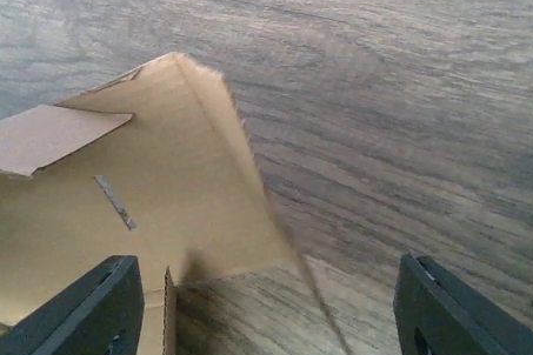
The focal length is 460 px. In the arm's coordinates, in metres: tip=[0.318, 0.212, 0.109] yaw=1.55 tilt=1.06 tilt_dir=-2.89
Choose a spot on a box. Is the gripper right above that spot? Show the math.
Box: at (137, 166)
Where the gripper would land: (380, 337)
Gap right in the picture ≈ -0.076 m
Gap up in the picture ≈ 0.059 m
Picture right, in the arm's axes = (cos(yaw), sin(yaw)) = (cos(1.55), sin(1.55)) = (0.021, 1.000)
Picture up, in the arm's axes = (-sin(yaw), cos(yaw)) = (-1.000, 0.021)
Move = gap right · picture right + gap up · picture up = -0.076 · (0.021, 1.000) + 0.059 · (-1.000, 0.021) = (-0.061, -0.075) m
Target = tip + move = (0.318, 0.212) + (-0.061, -0.075) = (0.257, 0.137) m
Distance to move = √((-0.061)² + (-0.075)²) = 0.097 m
Lined up (within 0.02 m)? 0.097 ≥ 0.02, so no
